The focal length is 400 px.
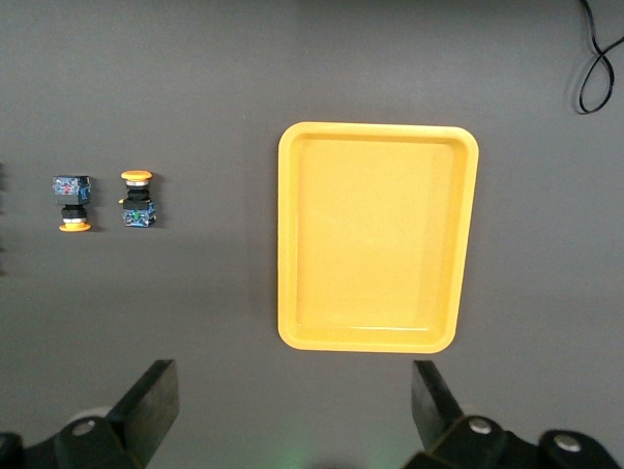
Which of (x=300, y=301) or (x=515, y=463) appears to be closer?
(x=515, y=463)

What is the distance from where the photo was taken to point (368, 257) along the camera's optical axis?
0.594 metres

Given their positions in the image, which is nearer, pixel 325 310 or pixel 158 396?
pixel 158 396

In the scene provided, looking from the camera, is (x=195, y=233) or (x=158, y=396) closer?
(x=158, y=396)

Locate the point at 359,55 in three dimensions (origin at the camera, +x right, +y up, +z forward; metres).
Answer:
(0.063, 0.236, 0.525)

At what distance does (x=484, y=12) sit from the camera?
50.7cm

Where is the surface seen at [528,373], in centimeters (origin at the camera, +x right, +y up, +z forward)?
(34.9, -22.4, 64.1)

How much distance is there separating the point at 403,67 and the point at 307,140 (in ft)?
0.517

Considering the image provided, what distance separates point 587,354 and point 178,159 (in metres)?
0.696

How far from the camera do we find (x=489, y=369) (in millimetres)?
640

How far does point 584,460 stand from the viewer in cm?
8.9

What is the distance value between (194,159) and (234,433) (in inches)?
18.29

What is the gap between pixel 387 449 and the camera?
2.252ft

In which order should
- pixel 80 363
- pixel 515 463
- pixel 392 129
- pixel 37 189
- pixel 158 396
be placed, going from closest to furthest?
pixel 515 463, pixel 158 396, pixel 392 129, pixel 37 189, pixel 80 363

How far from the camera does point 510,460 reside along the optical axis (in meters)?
0.097

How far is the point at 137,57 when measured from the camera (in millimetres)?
534

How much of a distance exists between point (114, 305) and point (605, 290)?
29.88 inches

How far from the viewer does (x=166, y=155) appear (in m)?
0.568

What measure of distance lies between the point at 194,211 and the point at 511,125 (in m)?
0.462

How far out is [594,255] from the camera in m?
0.586

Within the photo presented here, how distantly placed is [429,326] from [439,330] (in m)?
0.016

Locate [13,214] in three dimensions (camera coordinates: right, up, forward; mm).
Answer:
(-448, 30, 597)

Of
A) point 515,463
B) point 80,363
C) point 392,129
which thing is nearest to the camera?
point 515,463
